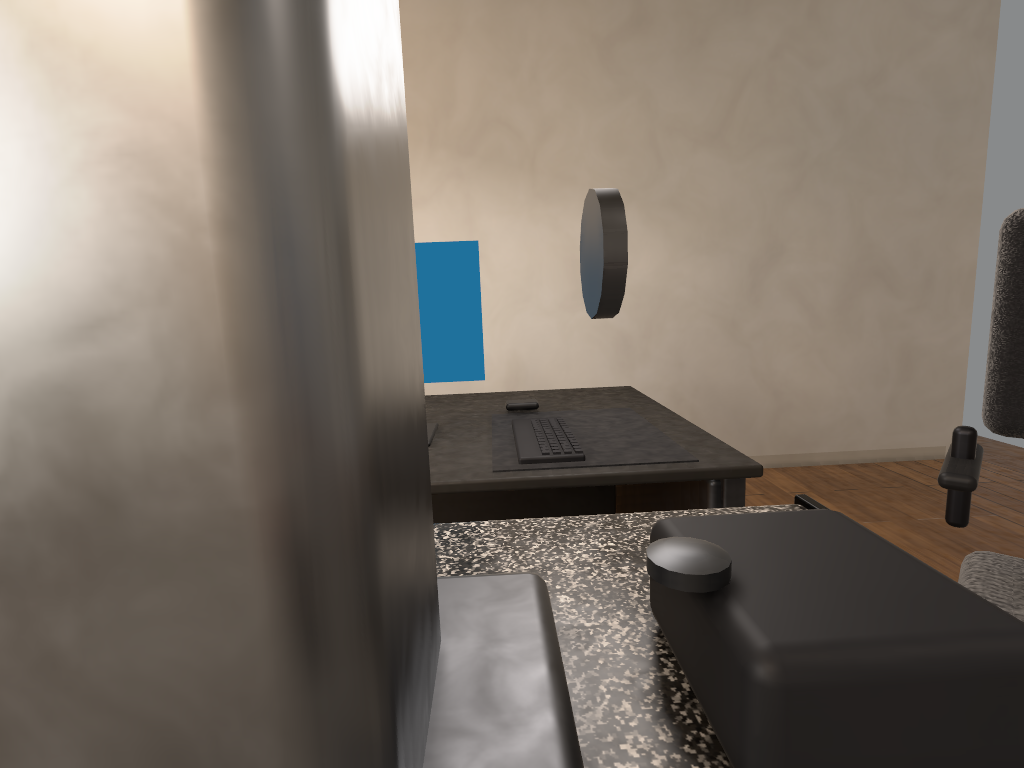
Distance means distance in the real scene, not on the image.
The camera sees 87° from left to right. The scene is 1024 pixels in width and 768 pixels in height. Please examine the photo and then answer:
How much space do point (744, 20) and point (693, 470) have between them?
310.3 cm

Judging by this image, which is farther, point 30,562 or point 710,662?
point 710,662

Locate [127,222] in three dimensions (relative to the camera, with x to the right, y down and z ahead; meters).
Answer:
(-0.128, -0.054, 0.179)

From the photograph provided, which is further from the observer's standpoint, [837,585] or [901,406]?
[901,406]

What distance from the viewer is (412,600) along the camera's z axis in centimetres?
31.5

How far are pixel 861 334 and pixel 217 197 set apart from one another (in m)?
4.057

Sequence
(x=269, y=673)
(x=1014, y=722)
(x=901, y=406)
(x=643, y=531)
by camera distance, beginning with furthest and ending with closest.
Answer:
(x=901, y=406) → (x=643, y=531) → (x=1014, y=722) → (x=269, y=673)

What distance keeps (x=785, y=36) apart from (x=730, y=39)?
33.1 centimetres

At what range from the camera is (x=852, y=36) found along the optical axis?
3.187 metres

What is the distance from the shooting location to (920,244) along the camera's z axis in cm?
339.3

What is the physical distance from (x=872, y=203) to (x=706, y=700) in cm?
387.0

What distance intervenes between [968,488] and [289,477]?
1.255 m

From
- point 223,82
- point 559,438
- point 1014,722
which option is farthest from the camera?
point 559,438

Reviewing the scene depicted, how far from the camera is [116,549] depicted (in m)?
0.196

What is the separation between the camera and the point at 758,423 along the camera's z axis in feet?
11.581

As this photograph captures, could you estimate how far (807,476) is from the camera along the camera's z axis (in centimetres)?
339.2

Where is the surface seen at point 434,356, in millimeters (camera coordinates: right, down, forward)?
(-214, -76, 1478)

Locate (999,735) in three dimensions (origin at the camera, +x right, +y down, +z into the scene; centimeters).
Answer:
(30.0, 21.6, 32.9)

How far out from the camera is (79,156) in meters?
0.175

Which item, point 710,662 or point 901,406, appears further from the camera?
point 901,406

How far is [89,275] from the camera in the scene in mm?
181

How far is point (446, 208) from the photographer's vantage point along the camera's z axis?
3.242 meters

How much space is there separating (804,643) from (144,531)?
361 mm
